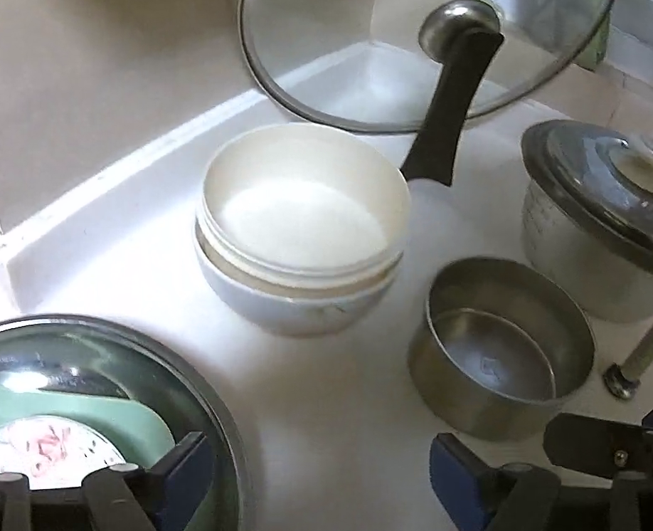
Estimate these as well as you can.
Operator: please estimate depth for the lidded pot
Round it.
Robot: approx. 32 cm
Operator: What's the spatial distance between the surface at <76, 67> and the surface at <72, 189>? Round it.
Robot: approx. 8 cm
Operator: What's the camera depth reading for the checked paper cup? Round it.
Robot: There isn't a checked paper cup in this view.
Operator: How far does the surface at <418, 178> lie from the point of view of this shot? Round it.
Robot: approx. 49 cm
